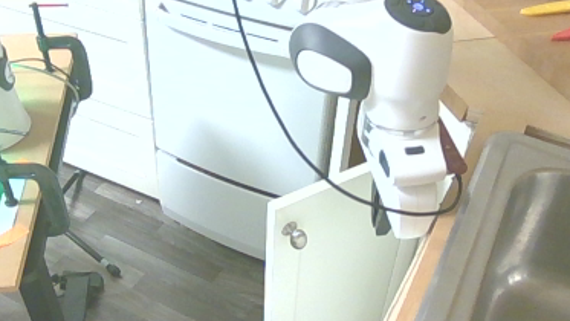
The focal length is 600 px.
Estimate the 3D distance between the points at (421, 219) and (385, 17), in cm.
22.9
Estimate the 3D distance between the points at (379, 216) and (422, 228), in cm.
10.8
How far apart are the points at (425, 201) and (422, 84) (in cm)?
13.2
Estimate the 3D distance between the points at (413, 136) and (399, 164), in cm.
3.7
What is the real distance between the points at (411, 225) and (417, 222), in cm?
0.8
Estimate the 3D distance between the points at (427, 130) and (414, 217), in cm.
9.8
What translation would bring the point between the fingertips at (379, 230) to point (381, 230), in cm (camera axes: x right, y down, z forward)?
-0.1, -0.2, -1.8
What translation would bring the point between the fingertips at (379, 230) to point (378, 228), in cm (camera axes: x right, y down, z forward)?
-0.6, -0.5, -2.2
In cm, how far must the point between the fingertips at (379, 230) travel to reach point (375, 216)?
3.5
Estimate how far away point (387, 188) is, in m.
0.716
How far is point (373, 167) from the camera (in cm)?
76.7
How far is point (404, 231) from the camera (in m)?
0.681
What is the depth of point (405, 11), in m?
0.588
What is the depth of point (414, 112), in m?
0.643
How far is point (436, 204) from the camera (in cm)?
66.4
